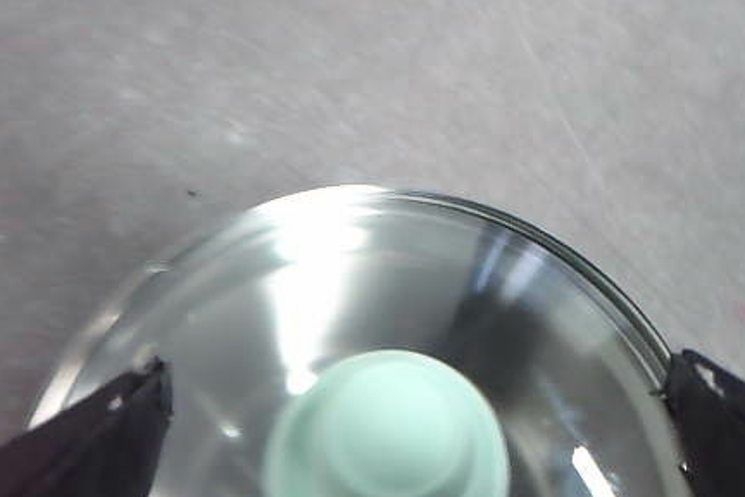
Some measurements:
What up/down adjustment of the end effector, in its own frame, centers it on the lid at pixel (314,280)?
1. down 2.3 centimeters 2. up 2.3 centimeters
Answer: 1
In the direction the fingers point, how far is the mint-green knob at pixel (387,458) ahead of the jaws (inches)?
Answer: 0.4 inches.
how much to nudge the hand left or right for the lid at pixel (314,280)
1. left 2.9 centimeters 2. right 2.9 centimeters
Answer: 1
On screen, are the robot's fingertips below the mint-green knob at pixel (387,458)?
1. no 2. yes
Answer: 1
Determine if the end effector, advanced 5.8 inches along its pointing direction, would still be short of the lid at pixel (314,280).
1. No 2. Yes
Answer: 1
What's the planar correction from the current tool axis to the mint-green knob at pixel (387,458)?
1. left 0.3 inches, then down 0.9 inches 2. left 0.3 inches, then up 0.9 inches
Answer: 1
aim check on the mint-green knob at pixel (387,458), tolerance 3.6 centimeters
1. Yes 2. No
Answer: 1
